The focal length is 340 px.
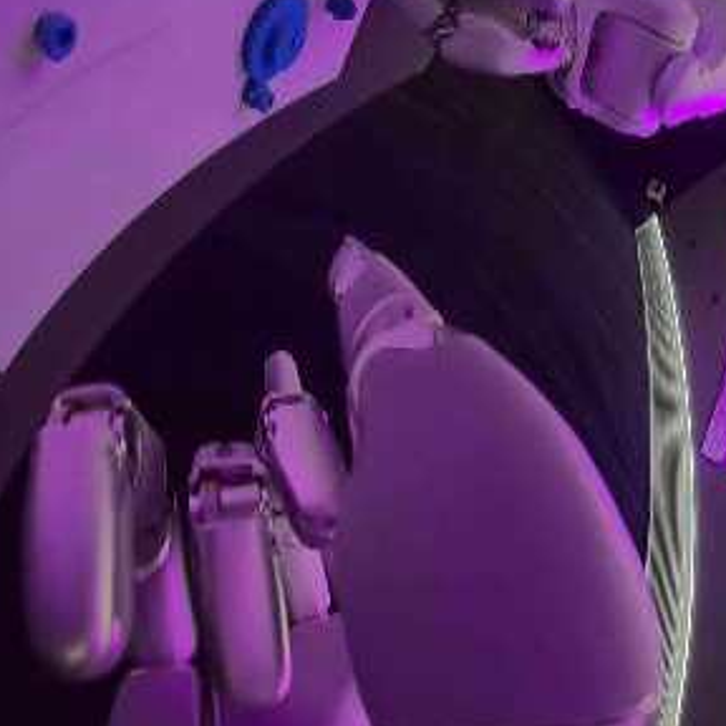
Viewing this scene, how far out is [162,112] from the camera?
0.174 meters

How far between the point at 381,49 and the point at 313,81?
16.4 cm

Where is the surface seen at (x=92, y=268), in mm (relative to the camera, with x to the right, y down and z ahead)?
(-194, -59, 202)

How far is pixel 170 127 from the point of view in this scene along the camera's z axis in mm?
189

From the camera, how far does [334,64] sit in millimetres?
327

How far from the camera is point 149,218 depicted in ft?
0.785

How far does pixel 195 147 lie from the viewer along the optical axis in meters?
0.227

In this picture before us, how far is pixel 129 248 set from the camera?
236 mm

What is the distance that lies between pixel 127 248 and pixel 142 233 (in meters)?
0.016

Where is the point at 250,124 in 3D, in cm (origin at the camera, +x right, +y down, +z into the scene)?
(-10.0, -17.1, 27.4)

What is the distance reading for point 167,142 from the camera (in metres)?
0.197

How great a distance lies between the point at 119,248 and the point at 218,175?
0.114 metres

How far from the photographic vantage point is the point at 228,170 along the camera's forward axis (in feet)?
1.014

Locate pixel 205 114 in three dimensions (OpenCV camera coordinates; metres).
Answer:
(-0.114, -0.145, 0.213)

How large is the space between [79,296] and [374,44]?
0.403 m

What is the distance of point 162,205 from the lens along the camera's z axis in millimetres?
246
